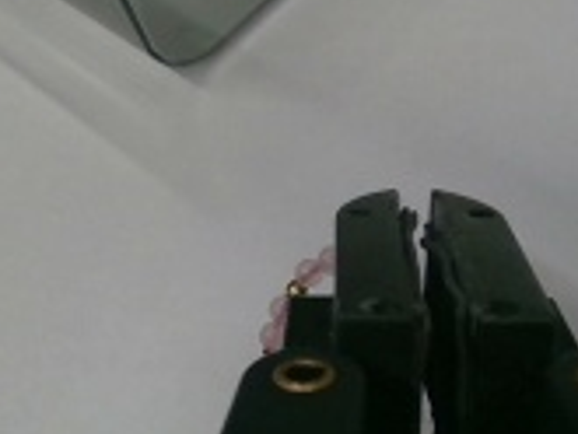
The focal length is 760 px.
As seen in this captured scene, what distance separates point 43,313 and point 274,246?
51mm

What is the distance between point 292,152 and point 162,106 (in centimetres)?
3.7

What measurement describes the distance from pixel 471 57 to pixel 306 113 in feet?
0.136

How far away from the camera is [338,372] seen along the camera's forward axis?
6.8 cm

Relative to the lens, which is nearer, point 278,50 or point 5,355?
point 5,355

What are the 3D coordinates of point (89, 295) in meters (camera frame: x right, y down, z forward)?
(-0.042, 0.017, 0.166)

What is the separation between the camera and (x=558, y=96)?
16.8 centimetres

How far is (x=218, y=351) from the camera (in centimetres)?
15.3

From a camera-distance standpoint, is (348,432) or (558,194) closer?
(348,432)

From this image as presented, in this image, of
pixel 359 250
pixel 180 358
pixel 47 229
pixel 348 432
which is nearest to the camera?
pixel 348 432

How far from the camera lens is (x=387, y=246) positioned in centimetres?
8.6

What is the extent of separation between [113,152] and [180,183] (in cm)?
2.0

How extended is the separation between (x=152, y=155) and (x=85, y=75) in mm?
34

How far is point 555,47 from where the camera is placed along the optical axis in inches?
6.88

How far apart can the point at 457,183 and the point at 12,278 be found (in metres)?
0.099

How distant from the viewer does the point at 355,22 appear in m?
0.190

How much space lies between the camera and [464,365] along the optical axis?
0.236ft

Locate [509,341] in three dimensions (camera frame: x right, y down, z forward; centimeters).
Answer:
(2.0, 1.1, 6.9)

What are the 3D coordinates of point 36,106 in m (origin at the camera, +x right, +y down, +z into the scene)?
(-0.063, -0.028, 0.196)

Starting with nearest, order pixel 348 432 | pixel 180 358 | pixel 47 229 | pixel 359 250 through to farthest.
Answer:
pixel 348 432, pixel 359 250, pixel 180 358, pixel 47 229

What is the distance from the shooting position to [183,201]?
0.172 meters

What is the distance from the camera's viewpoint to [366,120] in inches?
6.85

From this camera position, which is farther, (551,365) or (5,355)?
(5,355)
